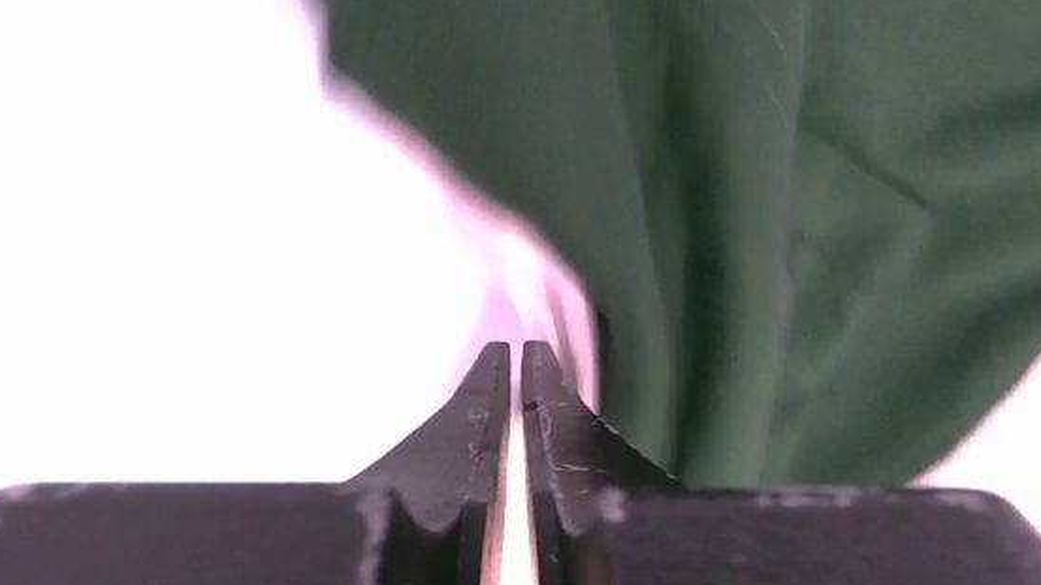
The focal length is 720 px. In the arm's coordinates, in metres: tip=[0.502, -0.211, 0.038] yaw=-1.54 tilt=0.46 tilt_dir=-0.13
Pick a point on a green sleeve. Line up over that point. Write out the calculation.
Green sleeve: at (782, 64)
Where the gripper would land: (511, 323)
Error right in the image ≈ 0.052 m
Error up in the image ≈ 0.057 m
Image right, in the arm's axes = (cos(yaw), sin(yaw)) = (cos(-1.54), sin(-1.54)) = (0.031, -1.000)
Image up, in the arm's axes = (-sin(yaw), cos(yaw)) = (1.000, 0.031)
Move = error right × image right + error up × image up = 0.052 × (0.031, -1.000) + 0.057 × (1.000, 0.031) = (0.059, -0.050) m
New position = tip + move = (0.502, -0.211) + (0.059, -0.050) = (0.561, -0.261) m
Length of the move = √(0.059² + (-0.050)²) = 0.077 m
Lined up already (within 0.02 m)? 0.077 ≥ 0.02, so no
